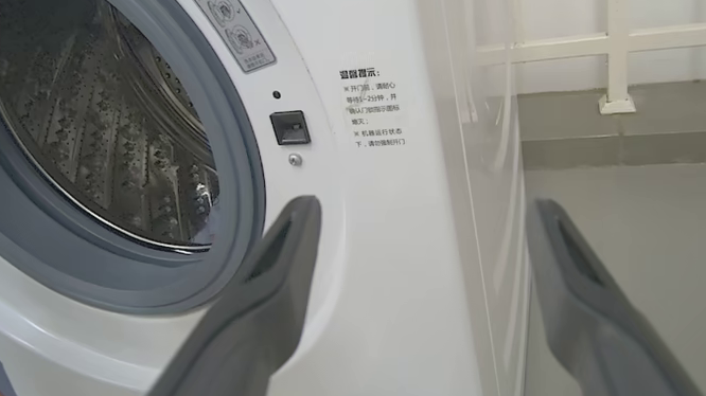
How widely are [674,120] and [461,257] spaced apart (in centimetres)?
82.4

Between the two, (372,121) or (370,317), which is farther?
(370,317)

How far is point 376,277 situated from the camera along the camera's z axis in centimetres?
33.1

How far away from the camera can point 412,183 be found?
28.6 cm

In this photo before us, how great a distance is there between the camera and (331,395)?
0.405 meters

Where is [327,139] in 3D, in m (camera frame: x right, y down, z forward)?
(-0.014, -0.035, 0.308)

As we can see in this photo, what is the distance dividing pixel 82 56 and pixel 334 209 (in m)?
0.488

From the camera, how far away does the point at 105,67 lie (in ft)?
2.221

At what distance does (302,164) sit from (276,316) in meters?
0.248

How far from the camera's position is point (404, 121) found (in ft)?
0.879

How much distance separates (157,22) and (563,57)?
0.840 meters

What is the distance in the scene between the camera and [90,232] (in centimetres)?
52.5

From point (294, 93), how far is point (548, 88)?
2.879 ft

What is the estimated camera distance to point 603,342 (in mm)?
70

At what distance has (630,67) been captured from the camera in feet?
3.273

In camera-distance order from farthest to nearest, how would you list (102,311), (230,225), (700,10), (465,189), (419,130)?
(700,10), (102,311), (230,225), (465,189), (419,130)

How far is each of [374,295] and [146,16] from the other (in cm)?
21.5

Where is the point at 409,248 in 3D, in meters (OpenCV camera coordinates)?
(0.034, 0.029, 0.311)

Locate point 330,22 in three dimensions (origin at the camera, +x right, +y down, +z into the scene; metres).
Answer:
(-0.011, -0.087, 0.252)

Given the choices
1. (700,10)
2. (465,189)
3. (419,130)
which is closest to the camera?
(419,130)

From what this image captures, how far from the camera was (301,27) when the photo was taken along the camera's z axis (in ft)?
0.845

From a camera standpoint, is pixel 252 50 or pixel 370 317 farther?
pixel 370 317
